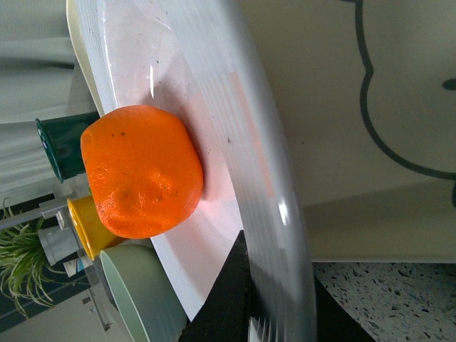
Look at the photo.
**Question:** Check whether the width of the orange is under 8.3 cm.
**Answer:** yes

**Question:** Can you estimate how far the orange located at x=141, y=172 is from the plate located at x=249, y=142?
**Answer:** 8.8 cm

**Question:** Quick one: depth of the orange?
**Answer:** 13.3 cm

**Question:** What's the camera depth reading for the plate?
**Answer:** 5.8 cm

